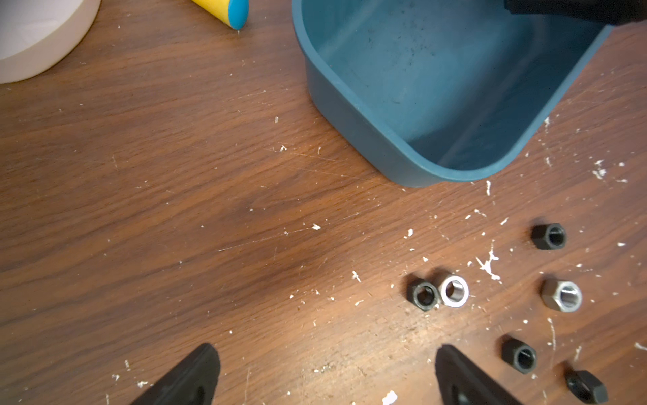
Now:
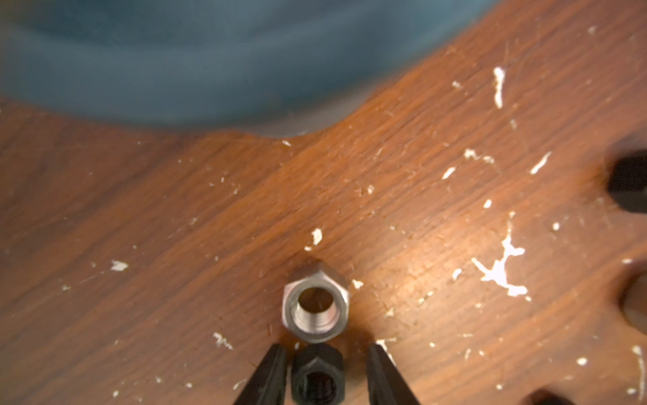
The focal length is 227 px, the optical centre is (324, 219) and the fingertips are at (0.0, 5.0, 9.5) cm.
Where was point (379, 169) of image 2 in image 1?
[440, 209]
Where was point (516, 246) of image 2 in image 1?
[494, 255]
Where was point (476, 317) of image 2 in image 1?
[477, 287]
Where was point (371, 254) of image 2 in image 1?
[433, 246]
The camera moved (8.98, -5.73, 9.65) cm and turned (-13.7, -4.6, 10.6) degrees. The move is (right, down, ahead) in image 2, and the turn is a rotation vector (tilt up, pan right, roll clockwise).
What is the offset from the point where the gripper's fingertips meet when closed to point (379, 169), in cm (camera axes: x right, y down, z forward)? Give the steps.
In image 1: (440, 209)
Lens distortion: small
With the camera's turn undone = (440, 209) rotated by (13.7, 4.6, -10.6) degrees = (462, 126)
Disparity in x = 462 - 379 = 83 px
Pixels from centre = 462 - 324 = 138 px
Depth = (focal length × move right - pixels from centre × move ahead) / disparity = (227 × 8.98 - 138 × 9.65) / 83 = (2038.46 - 1331.7) / 83 = 706.76 / 83 = 8.5 cm
Right of the camera = (x - centre x) × depth / focal length = (379 - 324) × 8.5 / 227 = 2.1 cm
Down from the camera = (y - centre y) × depth / focal length = (169 - 219) × 8.5 / 227 = -1.9 cm
Offset = (right, down, depth) - fingertips = (2.1, -1.9, 8.5) - (0.0, 5.0, 9.5) = (2.1, -6.9, -1.0) cm
Is that point where the fingertips would close? no
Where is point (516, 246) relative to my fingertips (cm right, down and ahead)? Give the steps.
In image 1: (494, 255)
Lens distortion: small
With the camera's turn undone = (494, 255) rotated by (13.7, 4.6, -10.6) degrees = (525, 165)
Disparity in y = 165 - 246 = -81 px
Pixels from centre = 165 - 219 = -54 px
Depth = (focal length × move down - pixels from centre × move ahead) / disparity = (227 × (-5.73) - (-54) × 9.65) / (-81) = (-1300.71 - (-521.1)) / (-81) = -779.61 / (-81) = 9.6 cm
Right of the camera = (x - centre x) × depth / focal length = (516 - 324) × 9.6 / 227 = 8.1 cm
Down from the camera = (y - centre y) × depth / focal length = (246 - 219) × 9.6 / 227 = 1.1 cm
Offset = (right, down, depth) - fingertips = (8.1, 1.1, 9.6) - (0.0, 5.0, 9.5) = (8.1, -3.9, 0.1) cm
Is that point where the fingertips would close? no
